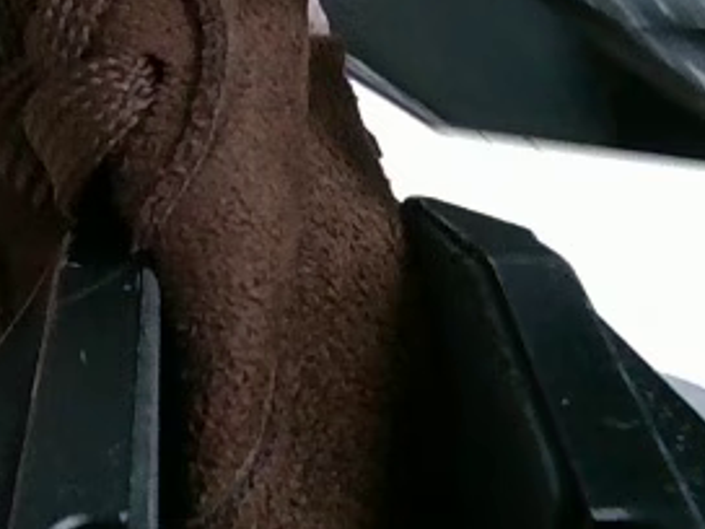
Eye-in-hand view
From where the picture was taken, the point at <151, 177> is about 0.08 meters away.
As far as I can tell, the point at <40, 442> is 0.06 meters from the camera.
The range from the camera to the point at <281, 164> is 0.08 meters.
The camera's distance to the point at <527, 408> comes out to 0.07 meters.
